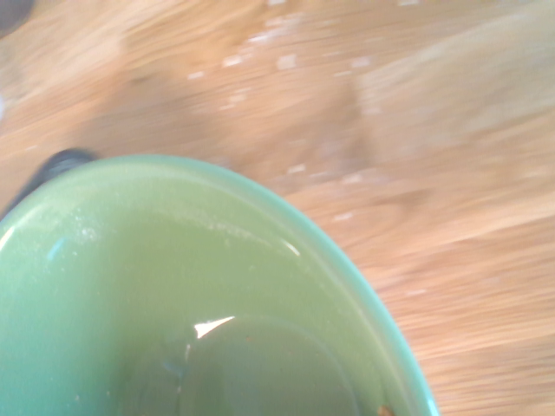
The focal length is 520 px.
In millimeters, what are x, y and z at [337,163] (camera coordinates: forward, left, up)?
(280, -31, 21)

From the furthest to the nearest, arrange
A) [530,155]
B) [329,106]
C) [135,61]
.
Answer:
[135,61] → [329,106] → [530,155]

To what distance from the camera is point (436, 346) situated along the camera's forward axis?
0.808 feet

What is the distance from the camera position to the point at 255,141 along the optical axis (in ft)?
0.996

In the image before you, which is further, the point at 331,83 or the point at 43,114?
the point at 43,114

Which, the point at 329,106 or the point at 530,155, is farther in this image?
the point at 329,106

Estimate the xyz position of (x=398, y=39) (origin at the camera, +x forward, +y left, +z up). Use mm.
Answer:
(275, -62, 85)

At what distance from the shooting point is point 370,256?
265mm

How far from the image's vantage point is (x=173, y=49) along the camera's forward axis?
34.0cm

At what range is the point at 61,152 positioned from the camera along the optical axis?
367 millimetres

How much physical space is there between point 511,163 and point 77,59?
29.4 centimetres

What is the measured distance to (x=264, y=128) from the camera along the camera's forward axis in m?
0.302

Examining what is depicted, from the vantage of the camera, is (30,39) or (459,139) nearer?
(459,139)

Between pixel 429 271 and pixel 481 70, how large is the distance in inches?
3.94

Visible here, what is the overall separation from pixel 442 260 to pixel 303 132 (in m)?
0.101

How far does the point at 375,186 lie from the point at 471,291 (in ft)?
0.222

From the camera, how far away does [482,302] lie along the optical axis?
9.47 inches

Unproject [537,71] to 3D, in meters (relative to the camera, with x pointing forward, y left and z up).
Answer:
(0.245, -0.119, 0.061)

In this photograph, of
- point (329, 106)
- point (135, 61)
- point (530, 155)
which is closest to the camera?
point (530, 155)

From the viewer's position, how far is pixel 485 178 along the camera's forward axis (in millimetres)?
248

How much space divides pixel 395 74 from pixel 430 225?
8.1 centimetres

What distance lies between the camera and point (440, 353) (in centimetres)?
24.5

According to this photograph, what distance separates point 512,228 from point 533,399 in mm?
74
